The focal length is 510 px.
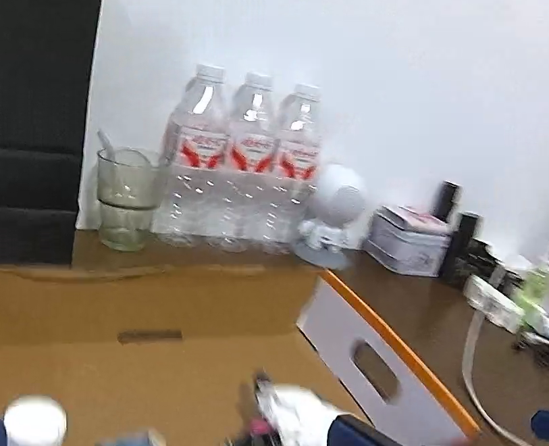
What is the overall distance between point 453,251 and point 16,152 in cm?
60.8

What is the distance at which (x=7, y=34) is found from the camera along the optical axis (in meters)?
0.397

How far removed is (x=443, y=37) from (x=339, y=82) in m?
0.191

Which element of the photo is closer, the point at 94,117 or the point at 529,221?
the point at 94,117

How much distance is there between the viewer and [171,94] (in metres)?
0.586

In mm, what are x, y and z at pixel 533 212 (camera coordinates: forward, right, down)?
(901, 513, -37)

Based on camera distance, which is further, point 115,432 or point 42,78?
point 42,78

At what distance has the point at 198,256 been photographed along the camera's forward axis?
608 mm

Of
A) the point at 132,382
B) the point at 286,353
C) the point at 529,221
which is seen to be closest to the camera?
the point at 132,382

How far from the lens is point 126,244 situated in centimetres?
57.1

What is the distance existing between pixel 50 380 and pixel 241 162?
1.135 feet

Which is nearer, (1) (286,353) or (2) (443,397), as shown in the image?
(2) (443,397)

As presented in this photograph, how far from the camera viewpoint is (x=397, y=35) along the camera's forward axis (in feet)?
2.164

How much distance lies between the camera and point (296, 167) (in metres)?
0.623

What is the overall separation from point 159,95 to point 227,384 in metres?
0.357

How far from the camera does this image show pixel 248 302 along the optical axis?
1.484 ft

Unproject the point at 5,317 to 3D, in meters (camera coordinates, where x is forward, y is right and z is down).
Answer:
(0.346, -0.207, 0.071)

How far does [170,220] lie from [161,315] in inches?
7.99

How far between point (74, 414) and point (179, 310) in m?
0.137

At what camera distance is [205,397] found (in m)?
0.366

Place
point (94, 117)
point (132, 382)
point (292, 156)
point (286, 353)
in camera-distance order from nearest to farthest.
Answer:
point (132, 382) → point (286, 353) → point (94, 117) → point (292, 156)

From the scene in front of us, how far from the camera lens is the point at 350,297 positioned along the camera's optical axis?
440mm

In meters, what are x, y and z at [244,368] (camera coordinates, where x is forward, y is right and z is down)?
(0.413, -0.023, 0.122)
